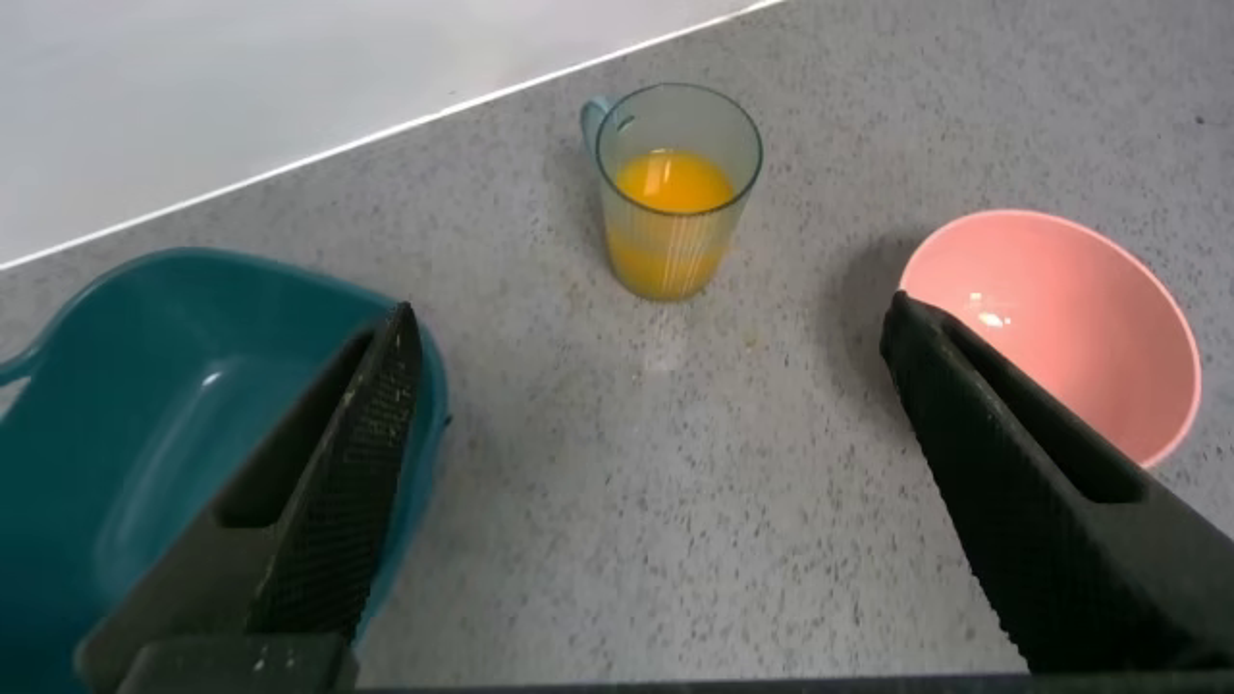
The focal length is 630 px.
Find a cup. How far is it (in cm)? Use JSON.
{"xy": [670, 122], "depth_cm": 34.1}
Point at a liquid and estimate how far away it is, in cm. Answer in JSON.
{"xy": [666, 249], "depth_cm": 32.7}
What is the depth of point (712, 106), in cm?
32.9
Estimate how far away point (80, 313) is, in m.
0.309
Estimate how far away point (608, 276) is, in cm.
40.3
